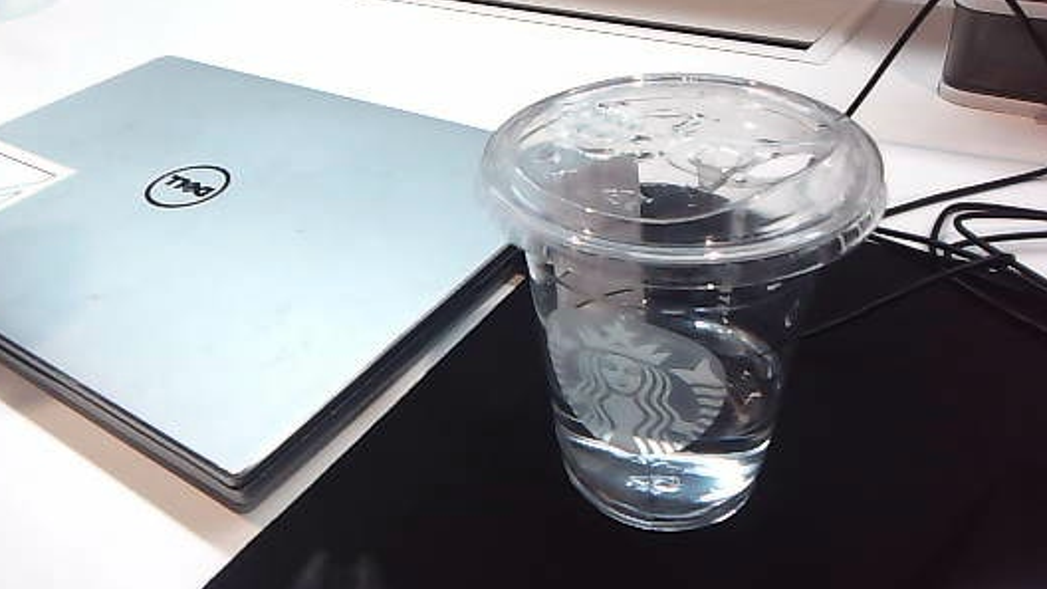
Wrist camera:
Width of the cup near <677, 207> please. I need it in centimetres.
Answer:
The cup near <677, 207>: about 8cm.
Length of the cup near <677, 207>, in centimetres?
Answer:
Roughly 11cm.
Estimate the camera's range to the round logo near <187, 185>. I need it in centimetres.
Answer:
I'd say 43cm.
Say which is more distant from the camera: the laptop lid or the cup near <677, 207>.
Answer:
The farther one is the laptop lid.
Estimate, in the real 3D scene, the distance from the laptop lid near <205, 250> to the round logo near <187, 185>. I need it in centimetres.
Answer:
I get 6cm.
